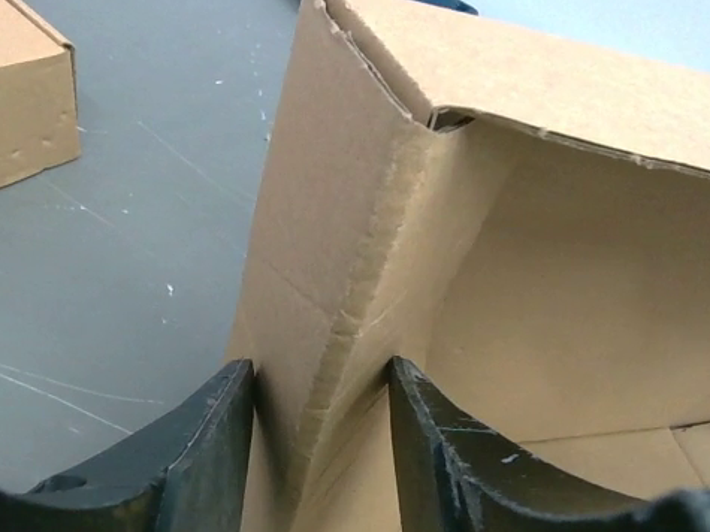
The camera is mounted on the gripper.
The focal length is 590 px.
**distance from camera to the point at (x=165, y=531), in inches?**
2.6 in

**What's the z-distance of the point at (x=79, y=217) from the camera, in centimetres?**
28.4 cm

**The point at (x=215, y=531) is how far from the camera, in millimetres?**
97 mm

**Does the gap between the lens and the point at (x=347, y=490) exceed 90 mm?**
Yep

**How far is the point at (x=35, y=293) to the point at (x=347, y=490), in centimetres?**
17.5 cm

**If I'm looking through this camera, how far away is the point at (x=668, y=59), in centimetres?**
59.7 cm

